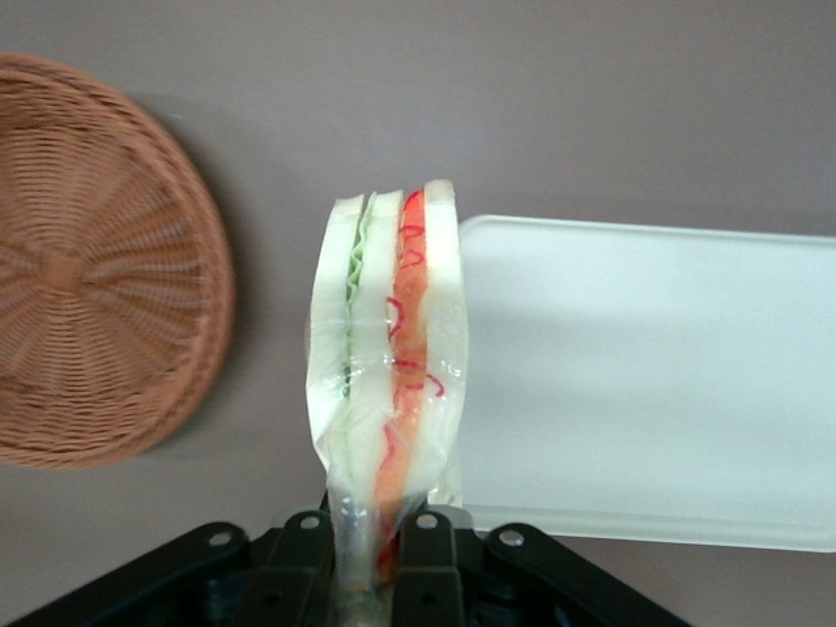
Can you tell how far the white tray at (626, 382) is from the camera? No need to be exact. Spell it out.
forty-two centimetres
